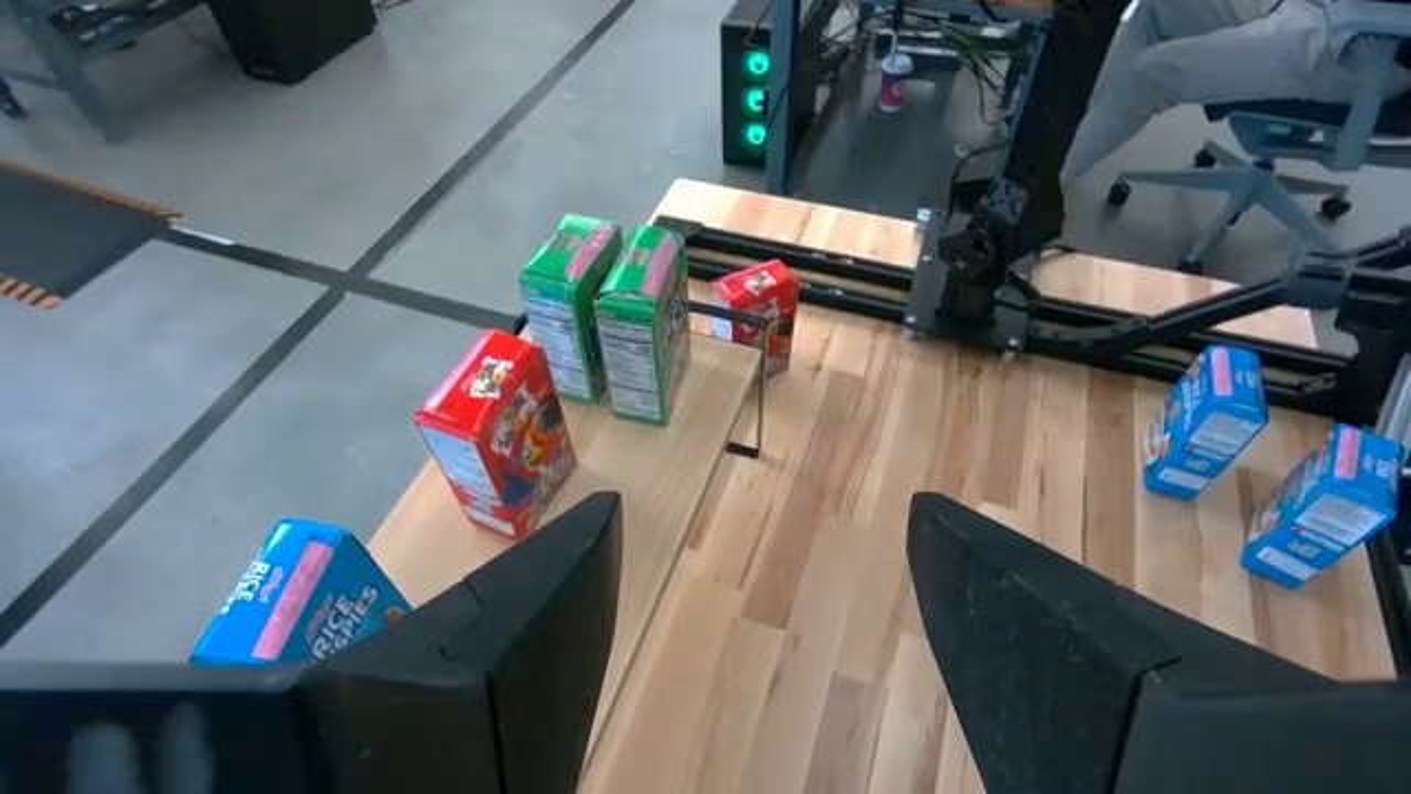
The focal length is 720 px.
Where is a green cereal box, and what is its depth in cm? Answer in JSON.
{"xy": [644, 334], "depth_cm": 45.3}
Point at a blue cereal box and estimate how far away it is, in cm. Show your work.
Position in the image: (1213, 417)
Edge pixels: (1149, 489), (1258, 358)
Size in the image = sqrt((1258 - 1149)^2 + (489 - 358)^2) = 170 px
Physical size ≈ 14.0 cm
Depth = focal length * physical size / size in the image = 720 * 14.0 / 170 = 59.3 cm
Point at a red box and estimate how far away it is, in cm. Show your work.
Position in the image: (492, 426)
Edge pixels: (441, 470), (558, 404)
Size in the image = sqrt((558 - 441)^2 + (470 - 404)^2) = 134 px
Physical size ≈ 8.0 cm
Depth = focal length * physical size / size in the image = 720 * 8.0 / 134 = 43.0 cm
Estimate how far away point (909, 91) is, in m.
2.64
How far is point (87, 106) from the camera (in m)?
2.57
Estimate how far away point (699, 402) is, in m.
0.54
